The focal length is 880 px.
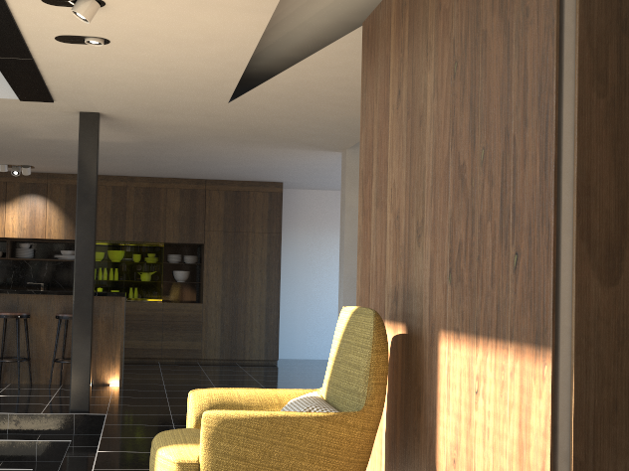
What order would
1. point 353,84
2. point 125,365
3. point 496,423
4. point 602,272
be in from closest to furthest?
point 602,272, point 496,423, point 353,84, point 125,365

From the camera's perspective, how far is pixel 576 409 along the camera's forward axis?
2664 mm

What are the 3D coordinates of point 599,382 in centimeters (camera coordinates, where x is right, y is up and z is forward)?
(84, -43, 268)

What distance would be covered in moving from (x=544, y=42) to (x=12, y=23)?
3.42m

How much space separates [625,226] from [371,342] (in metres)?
1.32

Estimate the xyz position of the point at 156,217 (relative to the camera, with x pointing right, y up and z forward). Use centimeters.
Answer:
(-230, 27, 1273)

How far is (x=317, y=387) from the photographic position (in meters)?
10.2

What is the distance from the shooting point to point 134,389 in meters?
9.43

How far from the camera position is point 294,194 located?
14.0 meters

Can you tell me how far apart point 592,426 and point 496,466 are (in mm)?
465

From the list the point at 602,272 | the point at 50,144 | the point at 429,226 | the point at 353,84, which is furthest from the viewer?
the point at 50,144

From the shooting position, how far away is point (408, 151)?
4132mm

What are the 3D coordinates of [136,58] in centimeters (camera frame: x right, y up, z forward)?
(-120, 120, 591)

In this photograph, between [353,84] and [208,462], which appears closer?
[208,462]

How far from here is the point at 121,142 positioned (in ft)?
31.4

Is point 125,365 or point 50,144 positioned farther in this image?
point 125,365

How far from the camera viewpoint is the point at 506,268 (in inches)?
119

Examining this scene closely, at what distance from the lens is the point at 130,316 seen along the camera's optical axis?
1258 cm

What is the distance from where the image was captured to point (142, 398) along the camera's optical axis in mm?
8667

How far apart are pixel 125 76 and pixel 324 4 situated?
1629mm

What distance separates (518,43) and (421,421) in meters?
1.66

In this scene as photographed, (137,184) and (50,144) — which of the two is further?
(137,184)

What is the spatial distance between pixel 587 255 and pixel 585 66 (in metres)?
0.57
